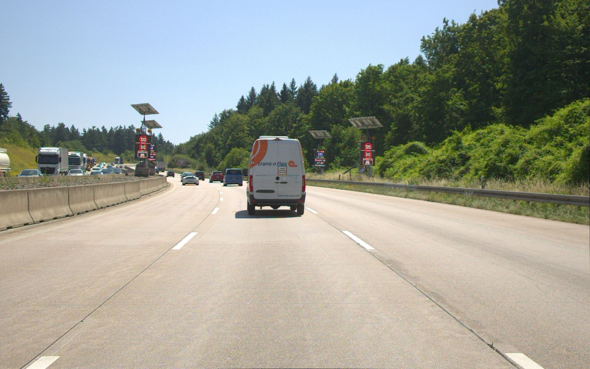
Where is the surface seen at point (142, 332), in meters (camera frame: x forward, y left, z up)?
(10.03, 1.43, -1.44)

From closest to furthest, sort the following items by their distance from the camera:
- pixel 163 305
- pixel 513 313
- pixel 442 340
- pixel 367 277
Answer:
pixel 442 340
pixel 513 313
pixel 163 305
pixel 367 277

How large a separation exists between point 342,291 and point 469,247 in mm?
7785

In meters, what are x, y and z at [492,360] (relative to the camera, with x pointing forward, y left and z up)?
(8.39, -1.59, -1.42)

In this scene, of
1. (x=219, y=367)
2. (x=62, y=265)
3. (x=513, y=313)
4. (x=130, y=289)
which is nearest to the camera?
(x=219, y=367)

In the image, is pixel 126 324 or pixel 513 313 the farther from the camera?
pixel 513 313

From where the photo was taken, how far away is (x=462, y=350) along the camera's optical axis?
8.90 m

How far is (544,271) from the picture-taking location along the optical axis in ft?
51.8

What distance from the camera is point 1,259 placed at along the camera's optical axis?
18.4 metres

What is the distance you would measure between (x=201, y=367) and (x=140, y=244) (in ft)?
45.0

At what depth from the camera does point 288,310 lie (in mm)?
11599

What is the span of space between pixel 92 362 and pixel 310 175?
2585 cm

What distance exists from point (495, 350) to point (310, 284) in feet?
17.4

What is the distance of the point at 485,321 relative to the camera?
34.7ft

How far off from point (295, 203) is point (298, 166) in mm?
1204

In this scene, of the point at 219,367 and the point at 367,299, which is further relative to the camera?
the point at 367,299

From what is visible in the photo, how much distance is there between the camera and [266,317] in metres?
11.0

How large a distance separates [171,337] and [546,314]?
4.11 metres

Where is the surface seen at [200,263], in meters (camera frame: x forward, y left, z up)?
(17.36, 1.52, -1.35)

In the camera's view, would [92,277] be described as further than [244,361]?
Yes

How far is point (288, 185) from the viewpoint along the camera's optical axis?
34108mm

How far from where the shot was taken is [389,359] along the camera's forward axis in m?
8.48

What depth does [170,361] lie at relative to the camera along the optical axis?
27.9ft
